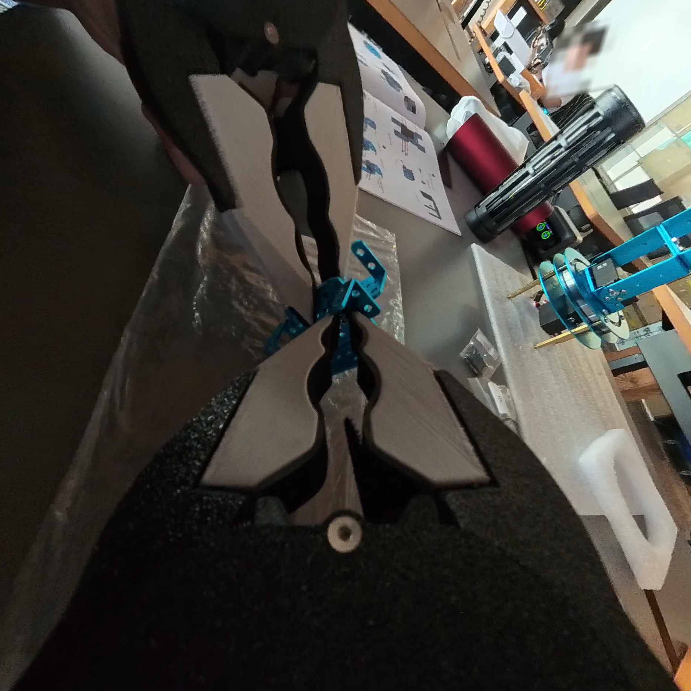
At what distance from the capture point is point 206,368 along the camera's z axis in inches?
5.91

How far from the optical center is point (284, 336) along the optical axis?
0.178 meters

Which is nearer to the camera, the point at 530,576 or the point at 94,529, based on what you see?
the point at 530,576

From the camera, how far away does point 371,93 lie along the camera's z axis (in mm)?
414

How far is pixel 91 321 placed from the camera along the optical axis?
132 millimetres

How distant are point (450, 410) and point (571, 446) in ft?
1.054

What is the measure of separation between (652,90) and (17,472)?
19.510 ft

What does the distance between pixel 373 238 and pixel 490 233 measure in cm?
23.0

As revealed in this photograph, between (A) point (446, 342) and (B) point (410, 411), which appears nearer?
(B) point (410, 411)

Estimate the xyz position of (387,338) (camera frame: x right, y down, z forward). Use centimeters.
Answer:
(1.6, -0.3, 11.2)

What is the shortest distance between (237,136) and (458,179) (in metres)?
0.467

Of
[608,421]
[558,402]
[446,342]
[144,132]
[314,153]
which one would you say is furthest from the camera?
[608,421]

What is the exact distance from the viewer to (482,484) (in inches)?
2.50

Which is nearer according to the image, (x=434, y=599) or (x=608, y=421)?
(x=434, y=599)

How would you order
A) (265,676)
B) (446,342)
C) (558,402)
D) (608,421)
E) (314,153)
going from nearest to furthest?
(265,676)
(314,153)
(446,342)
(558,402)
(608,421)

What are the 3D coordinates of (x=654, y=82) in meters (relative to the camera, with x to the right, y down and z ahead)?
(3.686, -3.138, 3.468)

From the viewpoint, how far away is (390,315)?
244 mm

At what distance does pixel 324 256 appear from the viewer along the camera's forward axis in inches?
5.94

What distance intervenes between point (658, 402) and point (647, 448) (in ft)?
2.246

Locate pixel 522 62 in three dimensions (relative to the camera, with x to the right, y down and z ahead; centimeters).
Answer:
(133.1, -213.0, 220.0)

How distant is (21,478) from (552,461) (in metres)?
0.360

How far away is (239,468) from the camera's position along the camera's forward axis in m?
0.067

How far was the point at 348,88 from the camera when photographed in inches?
5.25
